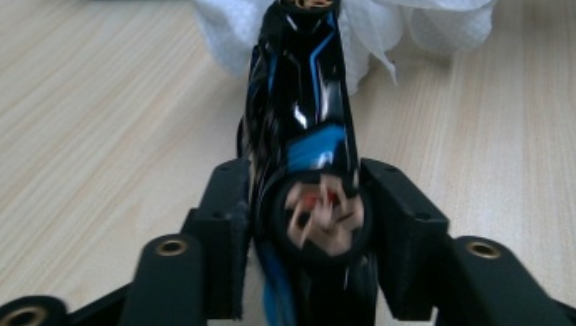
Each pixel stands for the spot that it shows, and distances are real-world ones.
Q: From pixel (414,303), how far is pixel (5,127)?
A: 218 mm
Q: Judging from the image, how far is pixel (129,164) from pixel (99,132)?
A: 31 mm
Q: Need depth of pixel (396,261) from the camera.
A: 74 mm
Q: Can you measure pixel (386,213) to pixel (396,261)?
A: 10 mm
